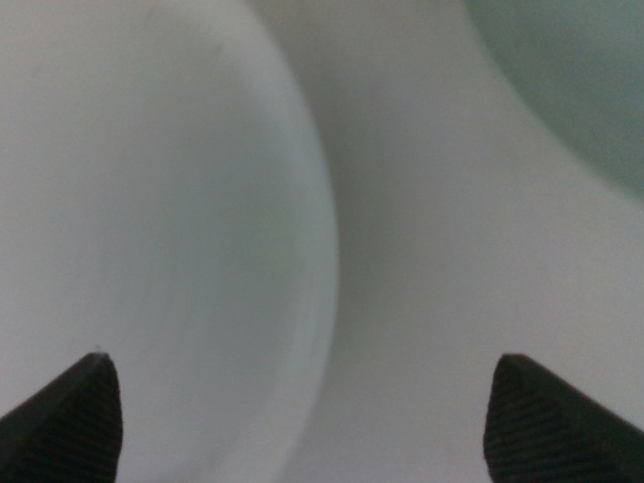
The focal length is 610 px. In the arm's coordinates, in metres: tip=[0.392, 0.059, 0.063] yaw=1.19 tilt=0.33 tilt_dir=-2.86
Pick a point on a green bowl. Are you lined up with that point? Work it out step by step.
Green bowl: at (605, 93)
Going straight down, the gripper lands at: (336, 325)
Error right in the image ≈ 0.071 m
Error up in the image ≈ 0.066 m
Image right, in the arm's axes = (cos(yaw), sin(yaw)) = (cos(1.19), sin(1.19)) = (0.372, 0.928)
Image up, in the arm's axes = (-sin(yaw), cos(yaw)) = (-0.928, 0.372)
Move = error right × image right + error up × image up = 0.071 × (0.372, 0.928) + 0.066 × (-0.928, 0.372) = (-0.035, 0.090) m
New position = tip + move = (0.392, 0.059) + (-0.035, 0.090) = (0.357, 0.149) m
Distance to move = √((-0.035)² + 0.090²) = 0.097 m
Lined up (within 0.02 m)? 0.097 ≥ 0.02, so no
